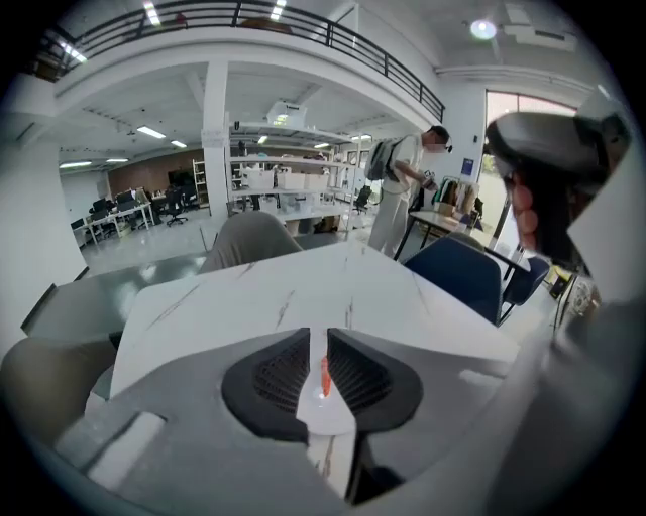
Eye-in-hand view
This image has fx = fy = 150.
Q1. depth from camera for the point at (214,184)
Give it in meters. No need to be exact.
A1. 1.4 m

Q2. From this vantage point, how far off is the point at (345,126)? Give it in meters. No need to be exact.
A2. 3.7 m

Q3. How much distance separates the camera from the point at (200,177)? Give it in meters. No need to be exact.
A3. 4.7 m

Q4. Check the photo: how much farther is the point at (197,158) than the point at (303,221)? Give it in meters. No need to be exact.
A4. 1.8 m

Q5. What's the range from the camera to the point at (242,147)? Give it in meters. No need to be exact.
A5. 1.5 m

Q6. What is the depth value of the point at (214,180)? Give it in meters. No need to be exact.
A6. 1.4 m

